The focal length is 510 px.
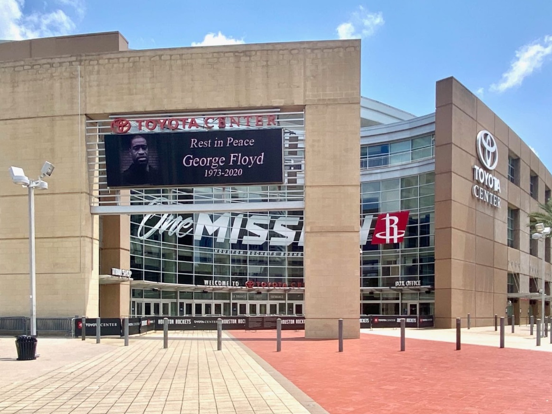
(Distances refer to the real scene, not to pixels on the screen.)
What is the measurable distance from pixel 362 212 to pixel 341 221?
23.4 meters

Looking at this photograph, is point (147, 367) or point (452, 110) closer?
point (147, 367)

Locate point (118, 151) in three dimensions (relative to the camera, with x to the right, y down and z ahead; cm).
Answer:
(-736, -258, 2400)

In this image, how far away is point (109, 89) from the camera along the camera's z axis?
24.0m

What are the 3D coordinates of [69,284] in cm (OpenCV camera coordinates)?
(-935, 351, 2327)

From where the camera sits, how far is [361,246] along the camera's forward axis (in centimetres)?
4509

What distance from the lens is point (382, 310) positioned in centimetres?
4428

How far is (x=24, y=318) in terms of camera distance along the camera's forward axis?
2247 centimetres

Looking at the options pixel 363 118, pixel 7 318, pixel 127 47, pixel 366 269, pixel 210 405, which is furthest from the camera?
pixel 363 118

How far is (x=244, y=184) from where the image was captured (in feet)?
76.8

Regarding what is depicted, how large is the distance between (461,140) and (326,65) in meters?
16.5

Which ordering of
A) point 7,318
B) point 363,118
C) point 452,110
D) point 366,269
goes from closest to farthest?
point 7,318, point 452,110, point 366,269, point 363,118

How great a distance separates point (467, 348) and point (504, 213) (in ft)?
94.7

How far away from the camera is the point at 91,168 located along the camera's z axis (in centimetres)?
2458

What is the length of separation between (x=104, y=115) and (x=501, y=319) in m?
19.2

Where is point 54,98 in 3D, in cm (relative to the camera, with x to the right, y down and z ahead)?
(-1045, -510, 2416)

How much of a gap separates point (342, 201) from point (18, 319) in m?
15.2

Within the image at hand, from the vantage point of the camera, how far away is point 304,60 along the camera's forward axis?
23.3 metres

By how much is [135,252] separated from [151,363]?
23.2 meters

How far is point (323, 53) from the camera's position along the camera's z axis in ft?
76.2

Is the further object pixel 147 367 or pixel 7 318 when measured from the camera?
pixel 7 318

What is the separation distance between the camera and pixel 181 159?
2369 centimetres

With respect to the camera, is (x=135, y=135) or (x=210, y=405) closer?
(x=210, y=405)
